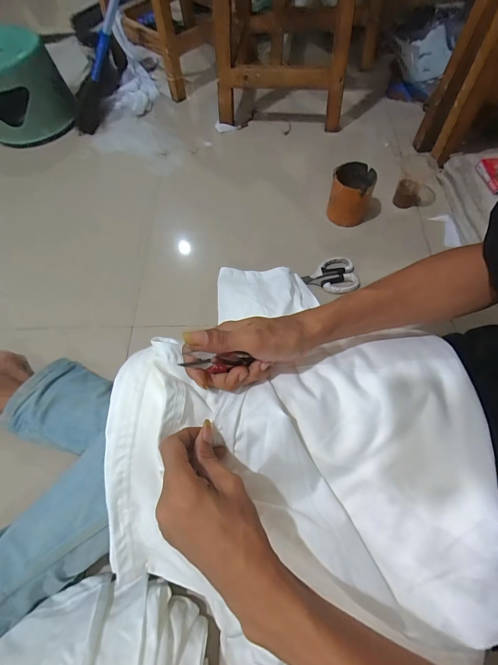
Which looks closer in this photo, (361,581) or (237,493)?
(237,493)

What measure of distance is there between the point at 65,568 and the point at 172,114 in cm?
111.8

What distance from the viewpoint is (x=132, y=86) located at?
0.98 m

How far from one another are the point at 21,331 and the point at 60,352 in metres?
0.11

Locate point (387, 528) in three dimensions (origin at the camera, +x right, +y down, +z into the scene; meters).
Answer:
(0.137, 0.193, 0.308)

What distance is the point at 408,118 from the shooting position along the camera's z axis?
2.774 feet

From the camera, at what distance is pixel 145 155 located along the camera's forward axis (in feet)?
2.80

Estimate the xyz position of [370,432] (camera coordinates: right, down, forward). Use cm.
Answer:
(12.9, 10.6, 33.0)

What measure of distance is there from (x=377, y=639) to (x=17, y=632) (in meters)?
0.42

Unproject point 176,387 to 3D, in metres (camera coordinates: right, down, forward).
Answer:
(-0.067, 0.051, 0.291)

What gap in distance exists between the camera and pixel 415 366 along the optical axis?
1.133 feet

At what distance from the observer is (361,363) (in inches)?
13.80

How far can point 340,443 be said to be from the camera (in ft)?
1.09

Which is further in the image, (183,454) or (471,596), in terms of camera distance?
(471,596)

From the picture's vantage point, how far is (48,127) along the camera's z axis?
0.93m

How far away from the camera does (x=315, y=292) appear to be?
0.61 meters

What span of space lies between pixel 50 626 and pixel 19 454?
249 mm

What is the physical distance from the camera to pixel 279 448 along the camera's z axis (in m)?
0.30

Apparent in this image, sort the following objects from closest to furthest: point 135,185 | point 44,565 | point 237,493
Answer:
point 237,493 → point 44,565 → point 135,185

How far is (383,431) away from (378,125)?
0.86 metres

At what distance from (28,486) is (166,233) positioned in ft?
2.01

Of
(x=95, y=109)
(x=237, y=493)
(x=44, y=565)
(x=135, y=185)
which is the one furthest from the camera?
(x=95, y=109)

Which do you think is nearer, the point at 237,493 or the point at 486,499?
the point at 237,493
